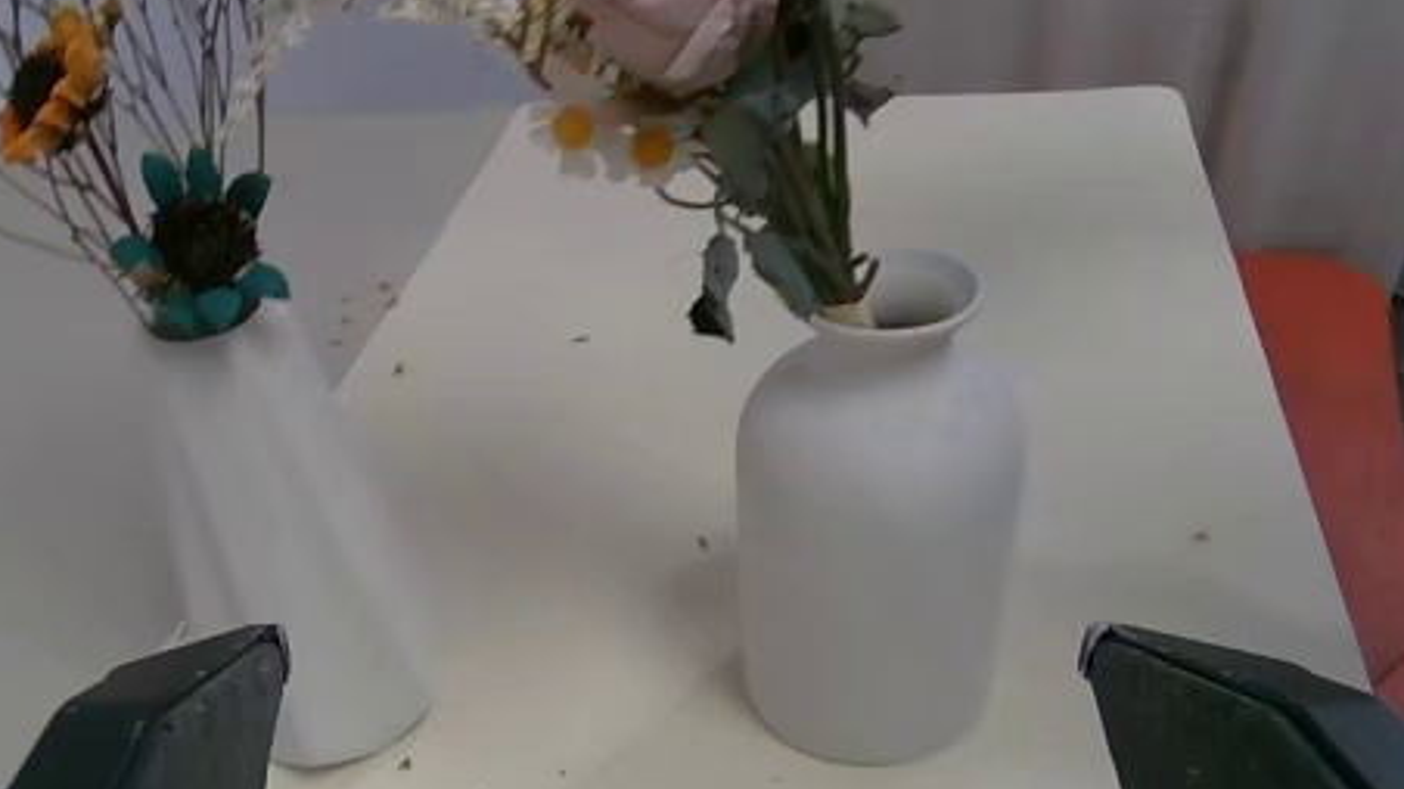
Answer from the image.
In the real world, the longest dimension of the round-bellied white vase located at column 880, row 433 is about 0.14 m.
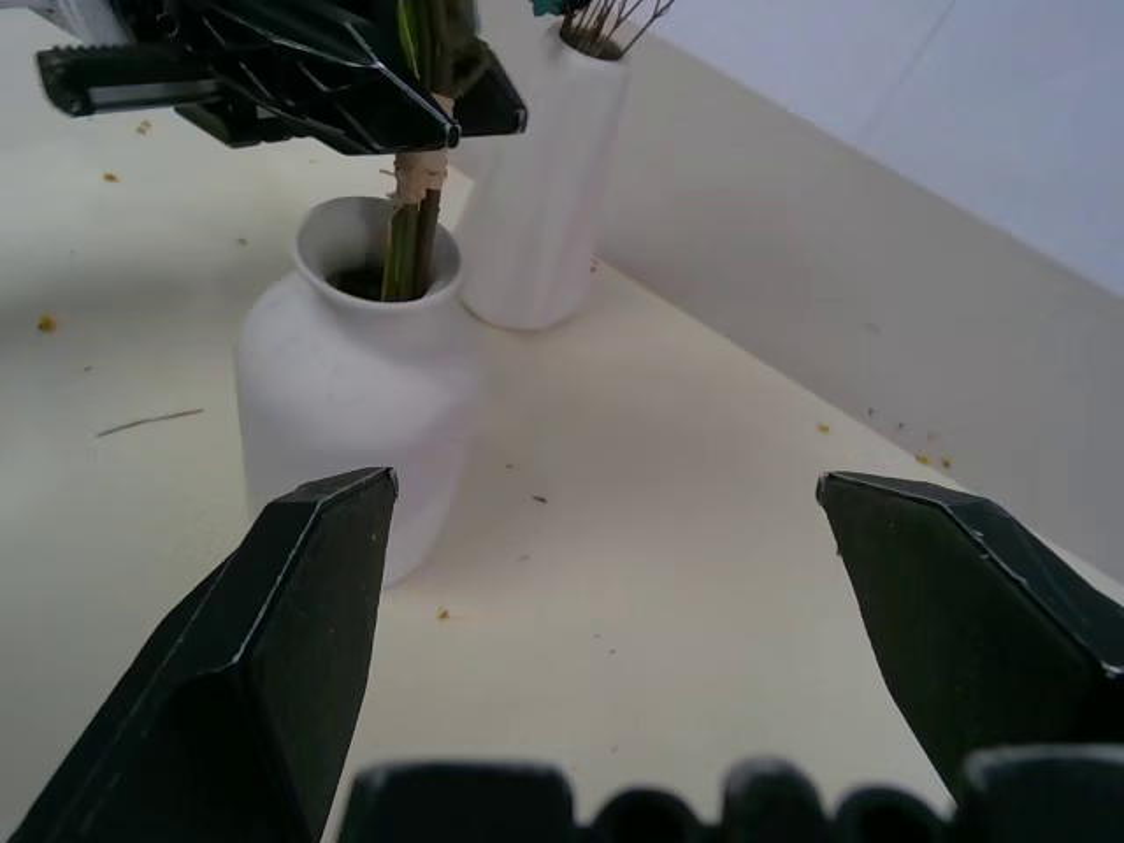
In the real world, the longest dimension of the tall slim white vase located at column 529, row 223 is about 0.15 m.
